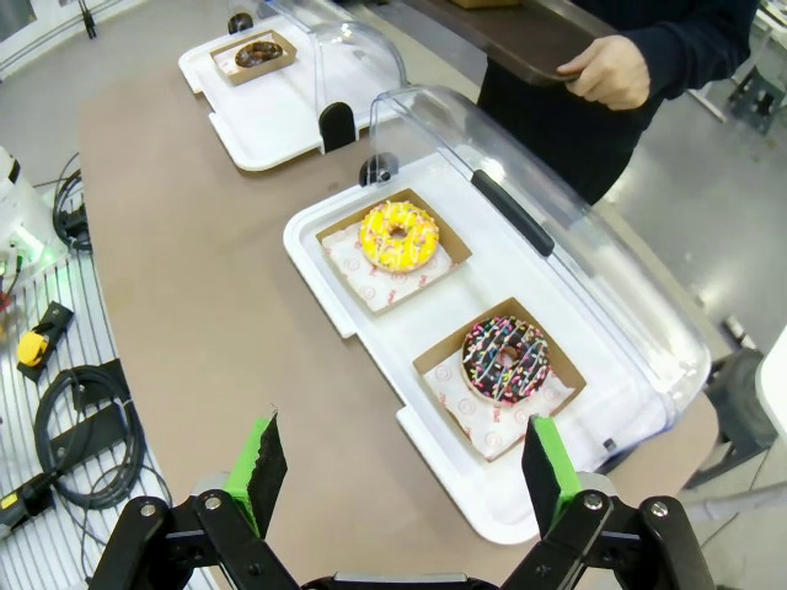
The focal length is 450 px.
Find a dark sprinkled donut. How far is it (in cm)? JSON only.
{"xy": [258, 52], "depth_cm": 73.2}
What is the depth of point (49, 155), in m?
1.674
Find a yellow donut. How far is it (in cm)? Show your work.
Pixel: (400, 236)
Opposite edges: (359, 237), (438, 237)
Size in the image = 438 - 359 = 79 px
Physical size ≈ 9.4 cm
Depth = focal length * physical size / size in the image = 450 * 9.4 / 79 = 53.5 cm
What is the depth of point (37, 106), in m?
1.907
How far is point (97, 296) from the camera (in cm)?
68.0
